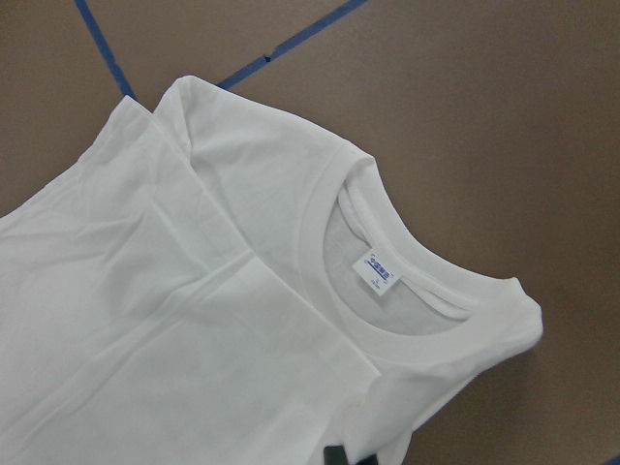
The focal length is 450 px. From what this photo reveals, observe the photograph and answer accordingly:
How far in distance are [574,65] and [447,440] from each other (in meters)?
0.296

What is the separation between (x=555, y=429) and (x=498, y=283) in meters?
0.102

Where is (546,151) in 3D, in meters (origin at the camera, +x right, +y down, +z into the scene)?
(0.177, -0.060, 0.336)

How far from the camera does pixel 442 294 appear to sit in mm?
327

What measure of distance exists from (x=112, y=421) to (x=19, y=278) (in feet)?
0.494

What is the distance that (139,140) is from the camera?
1.288 feet

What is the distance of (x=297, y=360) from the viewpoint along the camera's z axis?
0.336 metres

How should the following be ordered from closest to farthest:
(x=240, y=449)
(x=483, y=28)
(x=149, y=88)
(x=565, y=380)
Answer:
(x=565, y=380)
(x=240, y=449)
(x=483, y=28)
(x=149, y=88)

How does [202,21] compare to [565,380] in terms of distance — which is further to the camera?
[202,21]

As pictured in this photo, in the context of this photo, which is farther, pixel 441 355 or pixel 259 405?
pixel 259 405

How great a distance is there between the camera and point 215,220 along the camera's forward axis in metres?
0.372

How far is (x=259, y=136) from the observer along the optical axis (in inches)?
14.97

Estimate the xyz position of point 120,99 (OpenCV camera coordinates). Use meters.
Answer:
(-0.178, -0.123, 0.418)

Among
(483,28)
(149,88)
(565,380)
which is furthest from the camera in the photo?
(149,88)

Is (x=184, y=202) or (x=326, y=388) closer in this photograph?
(x=326, y=388)

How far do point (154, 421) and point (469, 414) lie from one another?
235mm

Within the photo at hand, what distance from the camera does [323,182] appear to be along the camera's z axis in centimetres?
36.3

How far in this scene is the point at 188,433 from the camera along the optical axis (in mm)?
340

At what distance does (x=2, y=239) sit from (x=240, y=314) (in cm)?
23.1

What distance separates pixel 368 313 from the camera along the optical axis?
334 mm

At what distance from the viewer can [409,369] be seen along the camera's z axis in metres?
0.207

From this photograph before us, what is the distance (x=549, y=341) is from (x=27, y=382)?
40.7 centimetres

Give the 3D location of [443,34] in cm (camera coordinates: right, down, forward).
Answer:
(10.9, -16.3, 37.0)
